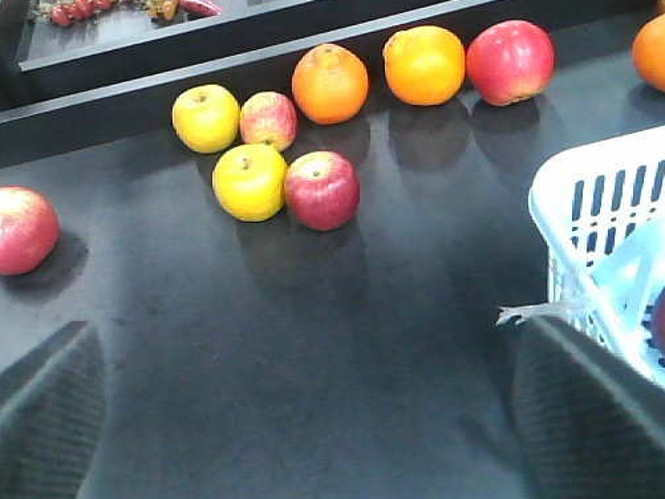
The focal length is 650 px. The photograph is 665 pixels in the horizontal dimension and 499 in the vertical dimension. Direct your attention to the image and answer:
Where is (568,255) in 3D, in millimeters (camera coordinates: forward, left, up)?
(435, -153, -4)

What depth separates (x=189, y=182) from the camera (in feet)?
2.49

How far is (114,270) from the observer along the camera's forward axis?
2.255ft

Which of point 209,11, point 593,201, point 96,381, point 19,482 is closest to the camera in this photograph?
point 19,482

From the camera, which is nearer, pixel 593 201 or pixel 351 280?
pixel 593 201

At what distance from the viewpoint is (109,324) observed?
0.56m

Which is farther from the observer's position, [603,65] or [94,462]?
[603,65]

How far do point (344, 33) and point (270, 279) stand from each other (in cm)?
33.0

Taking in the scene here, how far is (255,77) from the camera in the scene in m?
0.80

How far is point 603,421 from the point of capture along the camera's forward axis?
8.9 cm

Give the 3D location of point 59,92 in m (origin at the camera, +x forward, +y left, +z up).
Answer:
(0.874, 0.372, 0.214)

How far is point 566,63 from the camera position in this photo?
2.602 feet

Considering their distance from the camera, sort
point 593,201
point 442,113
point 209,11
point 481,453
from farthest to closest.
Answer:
point 209,11 → point 442,113 → point 593,201 → point 481,453

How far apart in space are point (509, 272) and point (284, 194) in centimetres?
23.3

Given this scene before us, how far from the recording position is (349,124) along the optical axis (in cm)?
78.1

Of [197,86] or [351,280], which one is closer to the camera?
[351,280]

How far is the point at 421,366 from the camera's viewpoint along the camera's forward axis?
567 mm

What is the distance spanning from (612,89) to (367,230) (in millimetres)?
336

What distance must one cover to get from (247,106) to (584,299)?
456 millimetres

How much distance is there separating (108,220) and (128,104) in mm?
159

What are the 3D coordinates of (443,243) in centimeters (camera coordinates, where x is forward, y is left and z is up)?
(64.6, -10.9, 0.6)

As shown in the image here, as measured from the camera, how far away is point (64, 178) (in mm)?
796

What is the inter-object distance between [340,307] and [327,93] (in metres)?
0.26
